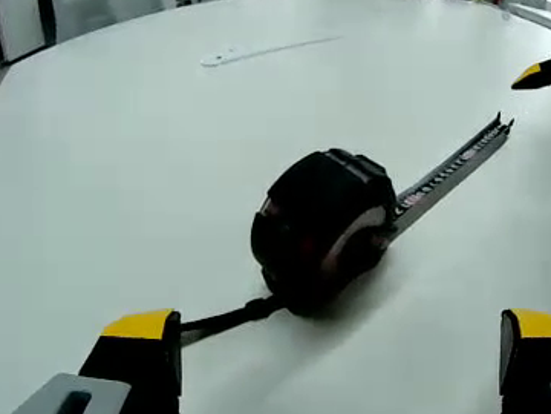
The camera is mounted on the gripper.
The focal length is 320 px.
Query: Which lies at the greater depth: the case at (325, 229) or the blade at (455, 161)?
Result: The blade
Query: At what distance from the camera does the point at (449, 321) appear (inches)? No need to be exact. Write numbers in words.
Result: Seven inches
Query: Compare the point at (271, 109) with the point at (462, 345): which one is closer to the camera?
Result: The point at (462, 345)
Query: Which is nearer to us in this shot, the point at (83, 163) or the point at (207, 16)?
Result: The point at (83, 163)
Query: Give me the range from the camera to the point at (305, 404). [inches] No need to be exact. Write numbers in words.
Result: Six inches
